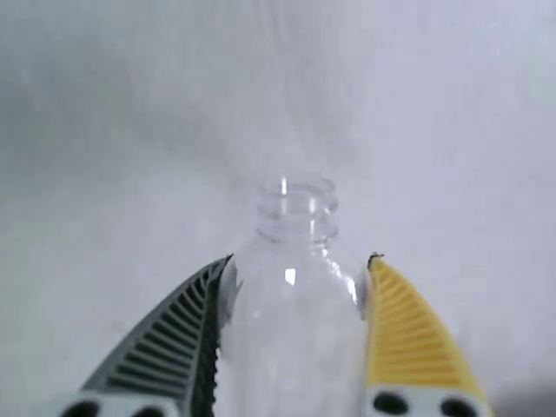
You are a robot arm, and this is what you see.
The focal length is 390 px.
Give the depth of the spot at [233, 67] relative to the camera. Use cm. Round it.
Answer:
16 cm
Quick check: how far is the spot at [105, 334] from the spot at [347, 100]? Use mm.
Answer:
142 mm
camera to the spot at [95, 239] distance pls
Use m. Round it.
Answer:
0.15 m
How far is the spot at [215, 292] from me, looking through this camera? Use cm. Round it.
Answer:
11 cm
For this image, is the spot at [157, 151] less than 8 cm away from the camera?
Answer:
No
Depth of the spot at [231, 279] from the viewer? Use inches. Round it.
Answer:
5 in
